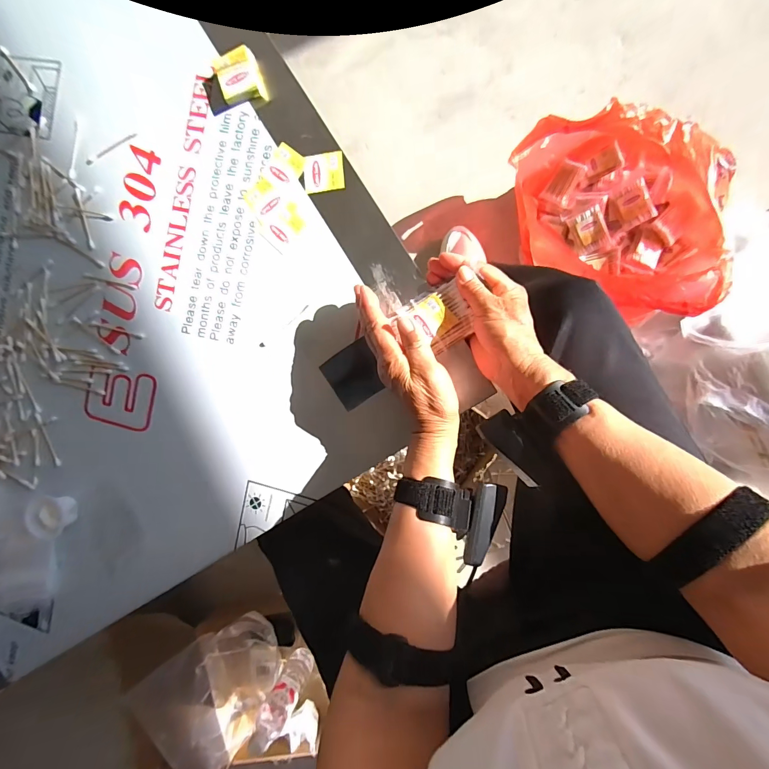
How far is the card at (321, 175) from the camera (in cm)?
39.5
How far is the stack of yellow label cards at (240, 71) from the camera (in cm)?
40.1
